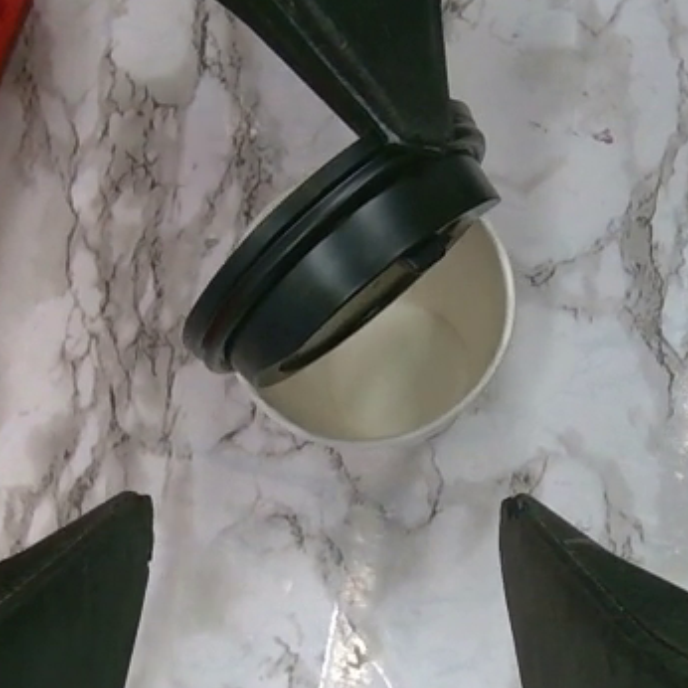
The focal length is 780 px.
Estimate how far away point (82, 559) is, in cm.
11.4
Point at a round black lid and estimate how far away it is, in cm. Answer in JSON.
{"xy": [380, 213], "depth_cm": 15.7}
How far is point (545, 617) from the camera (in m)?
0.12
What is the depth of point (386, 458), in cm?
33.5
